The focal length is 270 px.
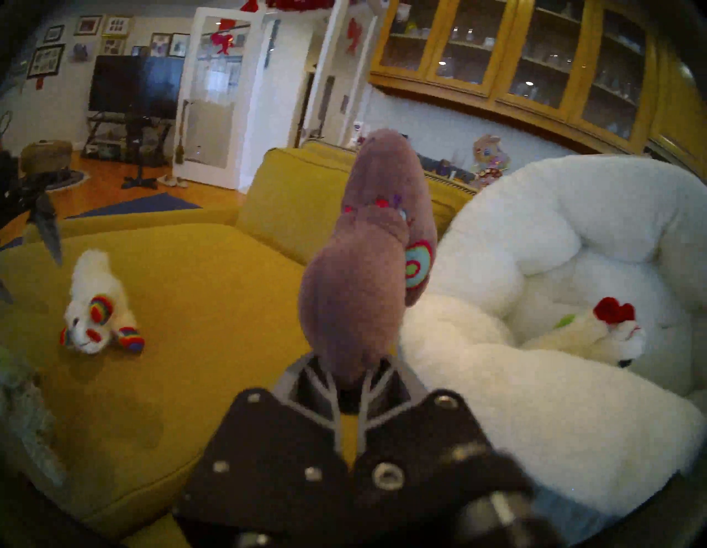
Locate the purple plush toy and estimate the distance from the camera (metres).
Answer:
(363, 260), 0.083 metres

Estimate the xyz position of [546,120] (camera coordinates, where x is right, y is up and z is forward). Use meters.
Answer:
(1.076, 0.824, 1.260)

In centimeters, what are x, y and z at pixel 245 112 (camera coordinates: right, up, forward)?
(-119.4, 185.3, 292.7)

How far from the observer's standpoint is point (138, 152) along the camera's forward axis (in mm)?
2937

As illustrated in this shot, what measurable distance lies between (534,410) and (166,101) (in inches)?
177.17

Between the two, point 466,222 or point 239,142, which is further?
point 239,142

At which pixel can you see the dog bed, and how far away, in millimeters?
(554, 237), 333 millimeters

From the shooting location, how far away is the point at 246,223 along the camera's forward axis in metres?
0.797

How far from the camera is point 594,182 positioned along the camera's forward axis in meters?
0.266

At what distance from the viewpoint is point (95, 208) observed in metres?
1.937

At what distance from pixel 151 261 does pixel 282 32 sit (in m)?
3.553

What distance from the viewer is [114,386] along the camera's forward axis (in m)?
0.240

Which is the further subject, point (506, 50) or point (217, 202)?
point (217, 202)

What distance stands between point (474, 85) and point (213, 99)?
2.969 m

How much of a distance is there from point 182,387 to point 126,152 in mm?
4472

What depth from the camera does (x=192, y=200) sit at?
264.3 cm

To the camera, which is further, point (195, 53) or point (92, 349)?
point (195, 53)

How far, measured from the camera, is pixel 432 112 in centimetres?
183.0

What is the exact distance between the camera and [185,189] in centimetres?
285.2
